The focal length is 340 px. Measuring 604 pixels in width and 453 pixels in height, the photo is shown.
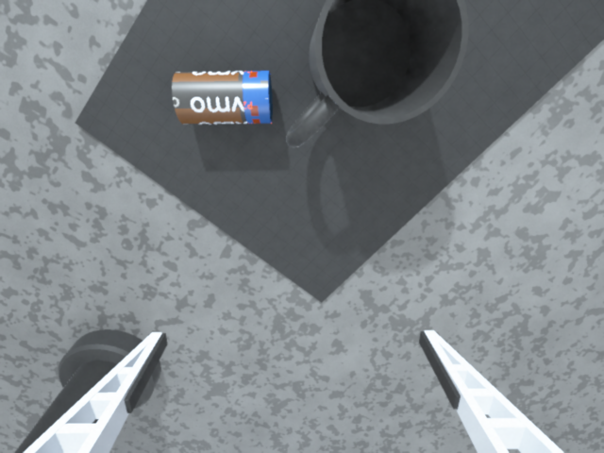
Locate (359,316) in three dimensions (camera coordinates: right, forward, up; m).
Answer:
(0.055, 0.327, -0.087)

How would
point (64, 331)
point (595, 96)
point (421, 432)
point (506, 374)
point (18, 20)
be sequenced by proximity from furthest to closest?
point (421, 432) > point (506, 374) > point (64, 331) > point (595, 96) > point (18, 20)

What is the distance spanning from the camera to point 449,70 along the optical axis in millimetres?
168

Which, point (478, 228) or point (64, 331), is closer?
point (478, 228)

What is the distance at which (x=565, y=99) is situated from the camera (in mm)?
251

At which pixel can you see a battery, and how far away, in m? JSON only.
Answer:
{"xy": [223, 97], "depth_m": 0.213}

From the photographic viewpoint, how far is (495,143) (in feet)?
0.863

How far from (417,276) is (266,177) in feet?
0.537

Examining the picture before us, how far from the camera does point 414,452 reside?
409 mm

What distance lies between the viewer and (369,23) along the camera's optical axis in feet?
0.732

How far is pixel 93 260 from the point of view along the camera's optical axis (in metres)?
0.298

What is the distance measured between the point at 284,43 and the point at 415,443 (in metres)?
0.445

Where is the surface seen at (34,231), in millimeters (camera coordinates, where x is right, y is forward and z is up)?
(-227, 286, -4)

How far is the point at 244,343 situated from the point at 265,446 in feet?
0.521

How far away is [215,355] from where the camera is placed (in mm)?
343

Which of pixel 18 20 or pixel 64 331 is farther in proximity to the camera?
pixel 64 331

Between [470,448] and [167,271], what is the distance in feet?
1.347

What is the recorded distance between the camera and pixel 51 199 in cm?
27.5
